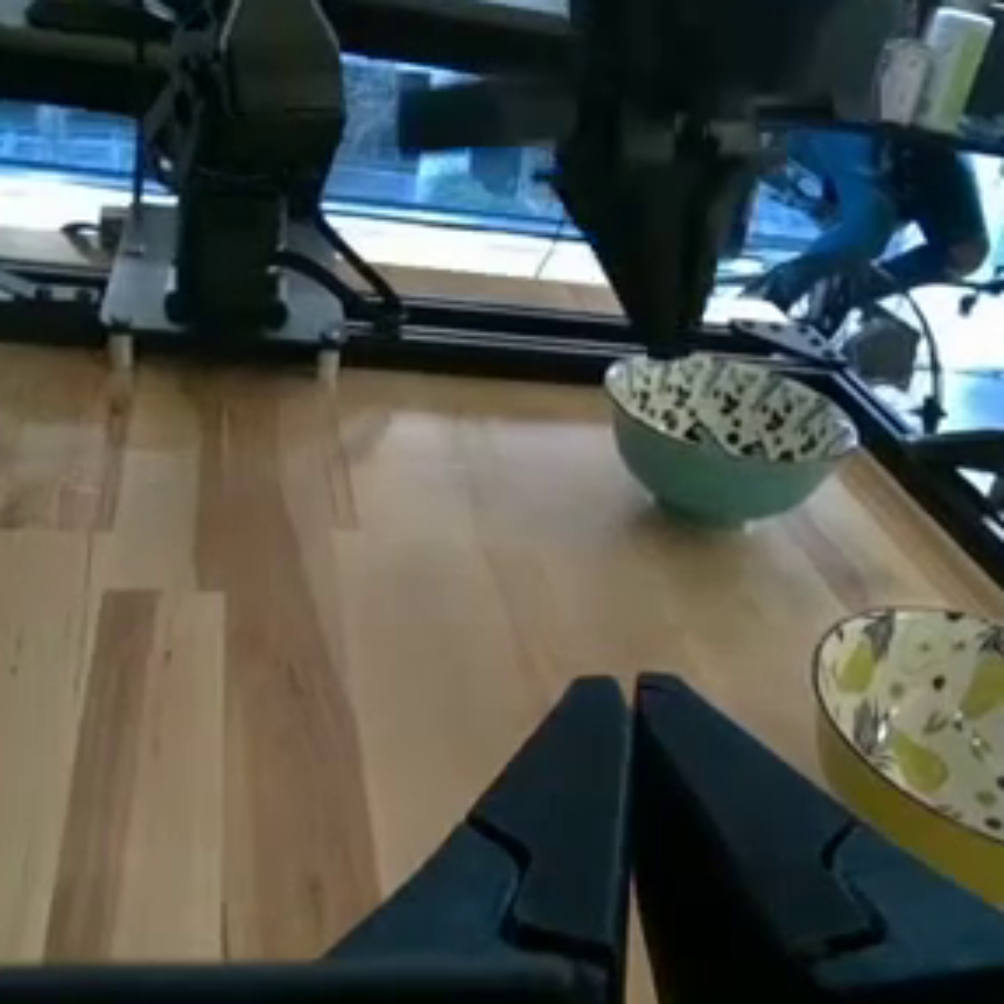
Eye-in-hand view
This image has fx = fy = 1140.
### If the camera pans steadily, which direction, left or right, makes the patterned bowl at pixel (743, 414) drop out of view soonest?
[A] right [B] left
B

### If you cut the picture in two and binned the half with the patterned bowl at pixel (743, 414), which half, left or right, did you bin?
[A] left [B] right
B

